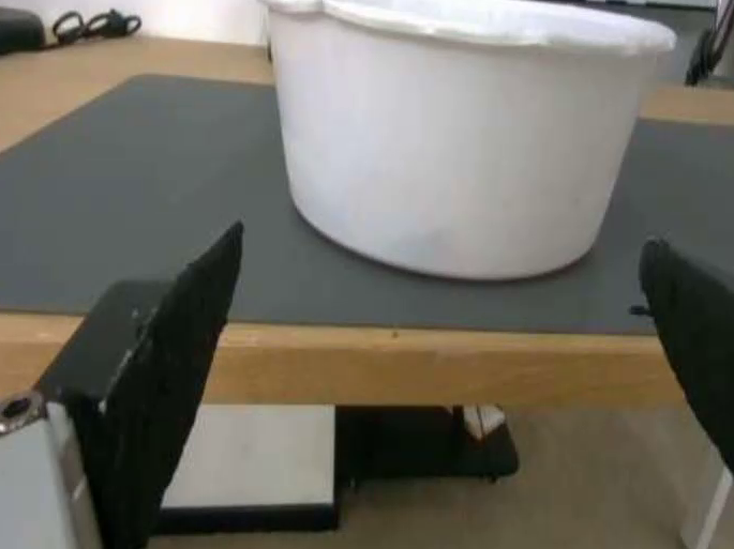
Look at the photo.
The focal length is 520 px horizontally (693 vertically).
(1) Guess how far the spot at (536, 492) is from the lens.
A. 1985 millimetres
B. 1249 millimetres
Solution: B
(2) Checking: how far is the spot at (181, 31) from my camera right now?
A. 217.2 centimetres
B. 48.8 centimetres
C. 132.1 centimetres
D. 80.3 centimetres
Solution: D
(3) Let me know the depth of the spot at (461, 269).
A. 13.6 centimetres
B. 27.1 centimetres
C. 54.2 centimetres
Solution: B
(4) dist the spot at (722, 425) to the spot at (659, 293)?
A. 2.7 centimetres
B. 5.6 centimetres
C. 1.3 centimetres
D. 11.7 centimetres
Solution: A
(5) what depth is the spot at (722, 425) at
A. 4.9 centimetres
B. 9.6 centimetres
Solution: B
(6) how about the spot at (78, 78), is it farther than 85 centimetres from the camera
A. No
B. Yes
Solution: A
